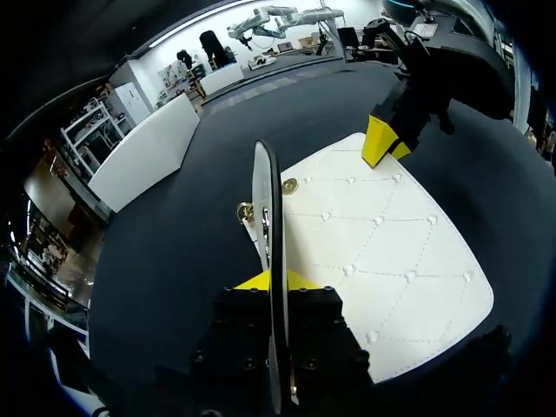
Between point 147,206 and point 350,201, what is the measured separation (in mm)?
429

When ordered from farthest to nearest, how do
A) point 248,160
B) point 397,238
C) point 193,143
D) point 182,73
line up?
point 182,73 → point 193,143 → point 248,160 → point 397,238

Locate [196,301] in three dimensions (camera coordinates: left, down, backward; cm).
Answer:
(9.4, 10.9, -17.8)

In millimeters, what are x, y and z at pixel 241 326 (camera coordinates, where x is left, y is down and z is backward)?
(16, 53, -68)

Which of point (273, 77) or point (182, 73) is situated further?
point (182, 73)

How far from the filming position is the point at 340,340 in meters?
0.056

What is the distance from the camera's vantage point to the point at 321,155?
7.33 inches

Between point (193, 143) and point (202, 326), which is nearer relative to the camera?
point (202, 326)

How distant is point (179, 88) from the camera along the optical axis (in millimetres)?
3677

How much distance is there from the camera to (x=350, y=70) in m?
0.603

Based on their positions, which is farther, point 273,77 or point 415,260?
point 273,77

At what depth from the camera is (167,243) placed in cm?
25.4

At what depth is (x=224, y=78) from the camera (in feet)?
3.750

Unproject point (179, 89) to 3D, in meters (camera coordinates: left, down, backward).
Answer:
(2.664, -3.181, -3.708)

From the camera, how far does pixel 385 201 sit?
0.418 ft

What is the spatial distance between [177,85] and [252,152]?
527.4cm

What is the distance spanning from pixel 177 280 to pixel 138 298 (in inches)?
3.86

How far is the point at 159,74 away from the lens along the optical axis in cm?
317.0

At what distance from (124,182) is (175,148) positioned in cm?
18.2

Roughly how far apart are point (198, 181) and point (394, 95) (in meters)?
0.344

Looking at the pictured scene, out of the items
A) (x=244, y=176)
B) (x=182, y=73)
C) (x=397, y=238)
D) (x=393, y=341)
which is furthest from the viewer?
(x=182, y=73)

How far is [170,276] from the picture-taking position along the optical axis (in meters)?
0.211

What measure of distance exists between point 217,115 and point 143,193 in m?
0.398
